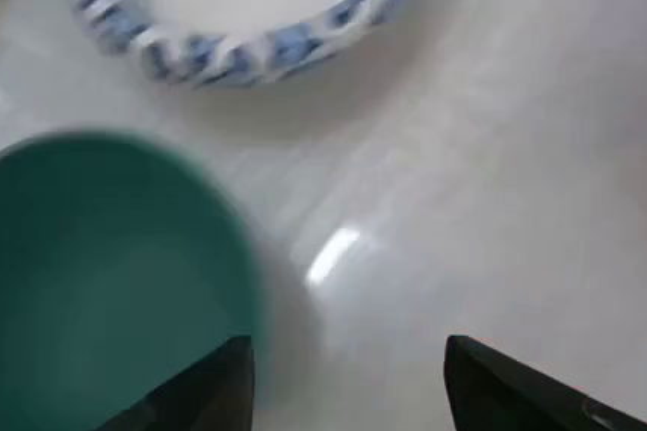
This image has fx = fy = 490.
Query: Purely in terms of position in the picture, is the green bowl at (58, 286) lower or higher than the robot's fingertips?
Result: higher
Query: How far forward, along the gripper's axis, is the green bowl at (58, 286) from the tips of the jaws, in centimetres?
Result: around 13.6 centimetres
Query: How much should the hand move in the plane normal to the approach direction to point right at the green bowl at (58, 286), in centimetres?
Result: left 13.6 centimetres / down 3.4 centimetres
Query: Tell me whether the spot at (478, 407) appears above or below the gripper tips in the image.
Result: below
